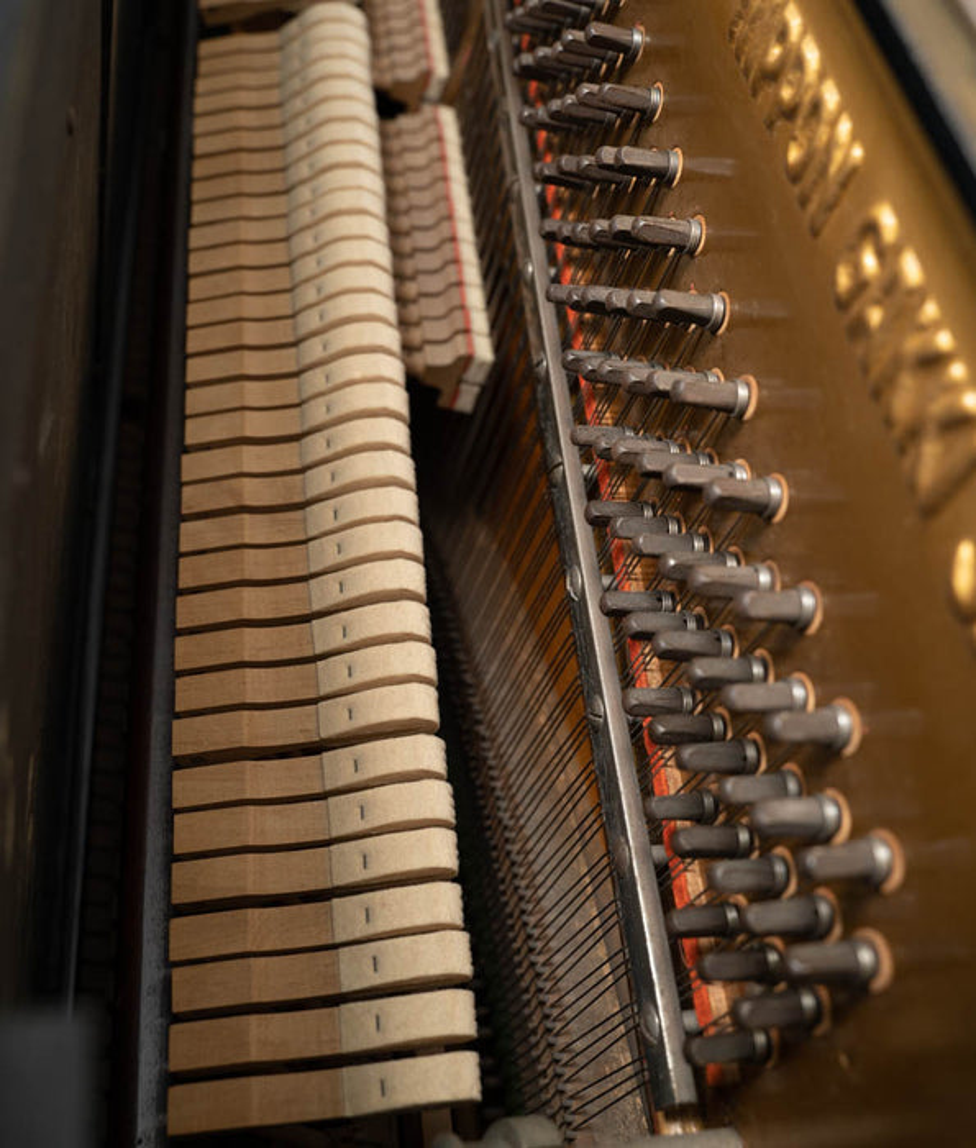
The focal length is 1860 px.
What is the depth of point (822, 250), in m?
0.505
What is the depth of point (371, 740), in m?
0.597
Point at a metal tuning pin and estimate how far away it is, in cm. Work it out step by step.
Position in the image: (855, 861)
Edges: (796, 861), (901, 861)
Size in pixels = 901 − 796 = 105 px
Physical size ≈ 2.6 cm
Depth = focal length × physical size ÷ size in pixels = 1860 × 2.6 ÷ 105 = 46.1 cm
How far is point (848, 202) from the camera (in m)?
0.494
